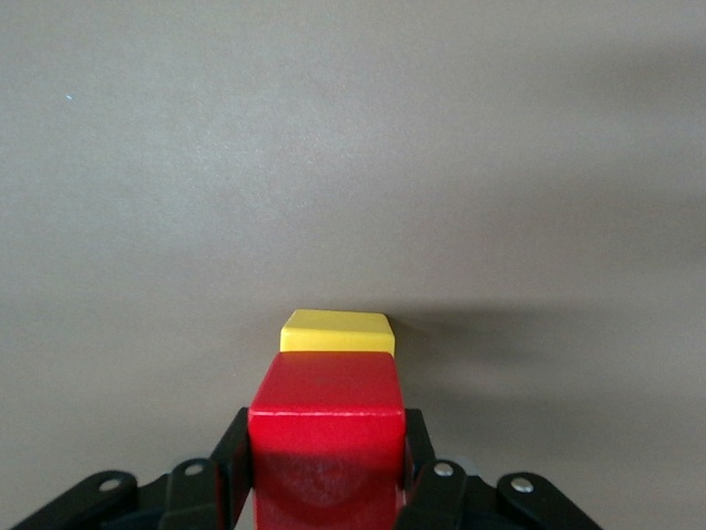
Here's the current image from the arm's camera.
From the camera's viewpoint, the closer of point column 281, row 36 and the red cube seen at column 323, row 425 is the red cube seen at column 323, row 425.
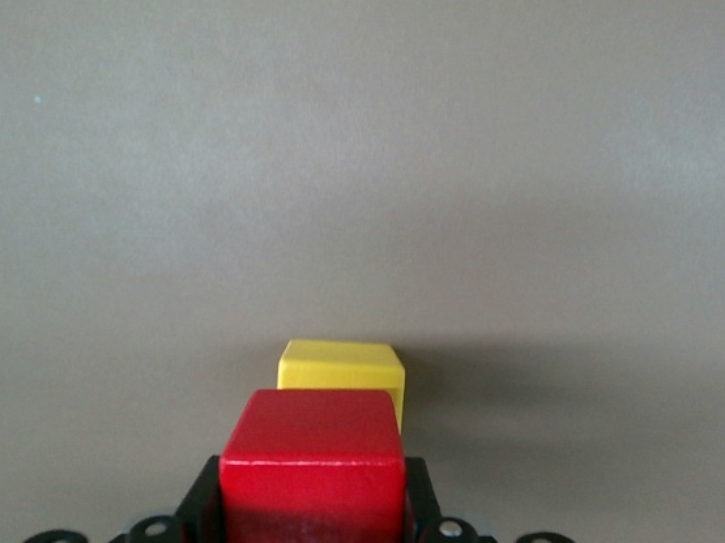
From the camera's viewpoint, the closer of point column 101, row 238 and the red cube seen at column 310, row 496 is the red cube seen at column 310, row 496.
